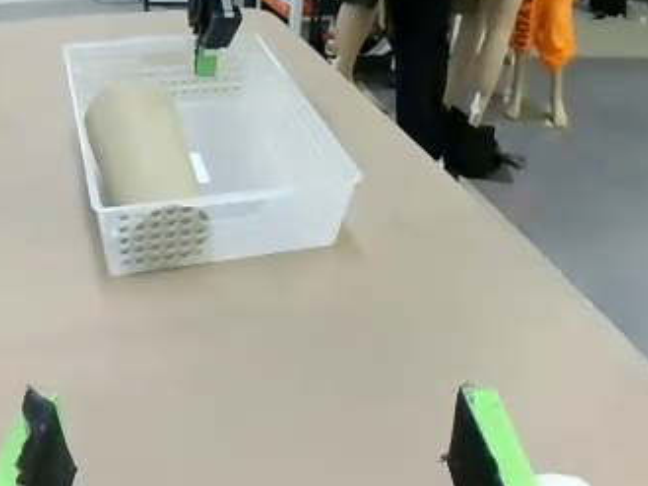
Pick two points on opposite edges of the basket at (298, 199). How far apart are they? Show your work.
Real size ≈ 20.8 cm
Edges: (84, 162), (326, 127)
Size in the image = sqrt((326 - 84)^2 + (162 - 127)^2) = 245 px
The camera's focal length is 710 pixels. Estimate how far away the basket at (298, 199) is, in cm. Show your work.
Distance from the camera = focal length * real size / size in the image = 710 * 20.8 / 245 = 60.3 cm
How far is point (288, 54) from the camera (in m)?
1.008
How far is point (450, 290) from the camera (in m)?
0.564
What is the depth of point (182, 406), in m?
0.439
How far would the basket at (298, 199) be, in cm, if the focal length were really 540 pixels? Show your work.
Distance from the camera = focal length * real size / size in the image = 540 * 20.8 / 245 = 45.8 cm
